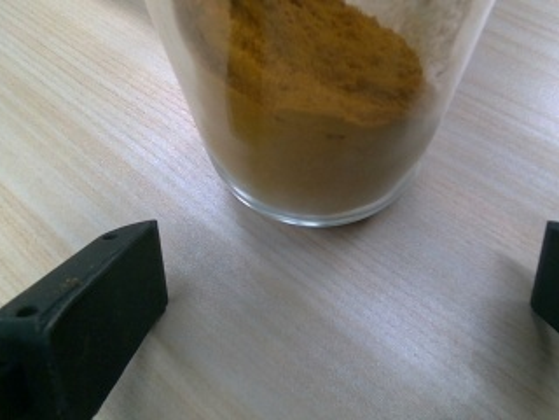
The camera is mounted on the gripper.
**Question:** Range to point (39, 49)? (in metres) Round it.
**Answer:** It's about 0.20 metres away.

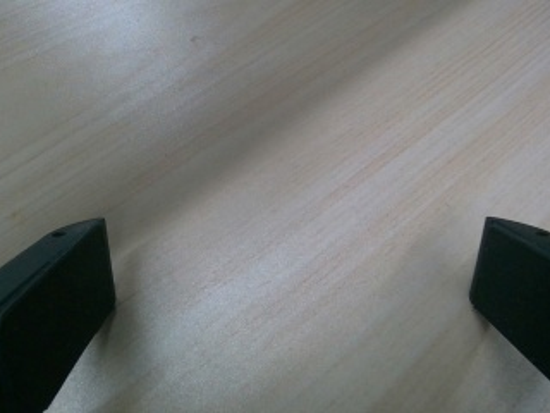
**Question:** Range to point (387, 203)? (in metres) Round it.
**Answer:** It's about 0.14 metres away.

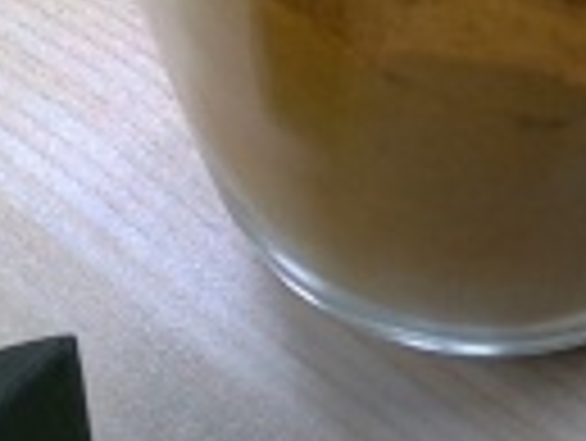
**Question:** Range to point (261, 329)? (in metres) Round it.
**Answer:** It's about 0.15 metres away.

